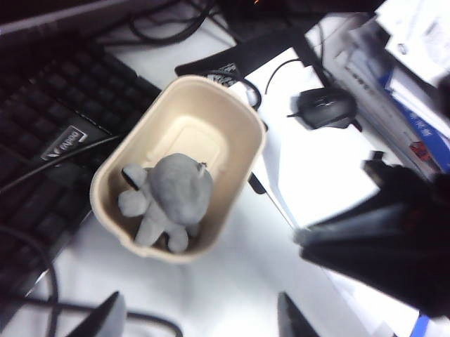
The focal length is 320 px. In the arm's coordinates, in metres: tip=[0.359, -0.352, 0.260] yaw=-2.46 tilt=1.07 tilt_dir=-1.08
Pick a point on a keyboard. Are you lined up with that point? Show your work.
Keyboard: pixel (69, 96)
Where the gripper would land if lowered straight down: (131, 335)
Error right in the image: about -0.096 m
Error up in the image: about 0.193 m
Image right, in the arm's axes = (cos(yaw), sin(yaw)) = (cos(-2.46), sin(-2.46)) = (-0.777, -0.630)
Image up, in the arm's axes = (-sin(yaw), cos(yaw)) = (0.630, -0.777)
Move = error right * image right + error up * image up = -0.096 * (-0.777, -0.630) + 0.193 * (0.630, -0.777) = (0.196, -0.089) m
Goal = tip + move = (0.359, -0.352) + (0.196, -0.089) = (0.555, -0.441) m
Distance to move = sqrt(0.196^2 + (-0.089)^2) = 0.215 m
Lined up (within 0.02 m)? 0.215 >= 0.02, so no
